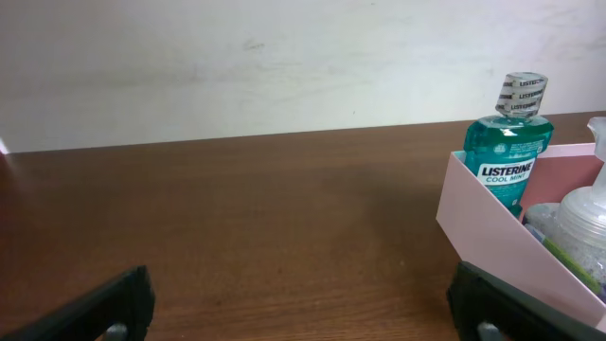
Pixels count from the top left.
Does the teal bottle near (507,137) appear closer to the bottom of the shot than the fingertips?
No.
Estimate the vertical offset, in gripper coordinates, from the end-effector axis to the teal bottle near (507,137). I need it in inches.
The gripper should go 0.9in down.
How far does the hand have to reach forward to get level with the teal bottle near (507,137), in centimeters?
Approximately 19.3cm.
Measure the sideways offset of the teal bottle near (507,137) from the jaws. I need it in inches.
For the teal bottle near (507,137): 7.3in right.
